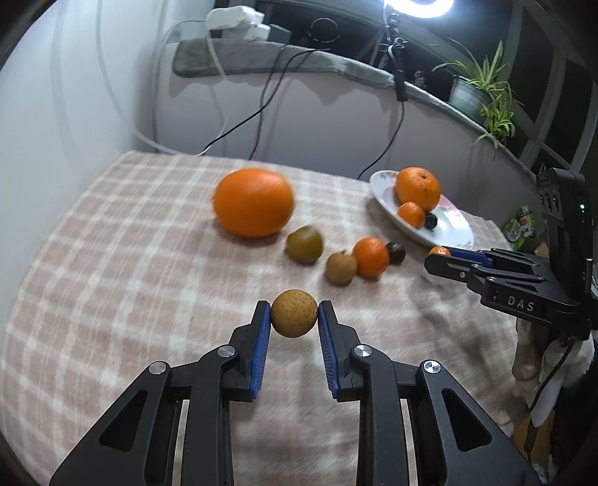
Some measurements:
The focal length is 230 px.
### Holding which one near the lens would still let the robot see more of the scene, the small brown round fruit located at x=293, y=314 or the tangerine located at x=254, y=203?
The small brown round fruit

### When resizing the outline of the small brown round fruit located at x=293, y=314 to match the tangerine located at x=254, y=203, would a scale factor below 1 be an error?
Yes

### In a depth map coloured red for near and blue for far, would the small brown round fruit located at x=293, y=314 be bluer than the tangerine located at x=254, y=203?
No

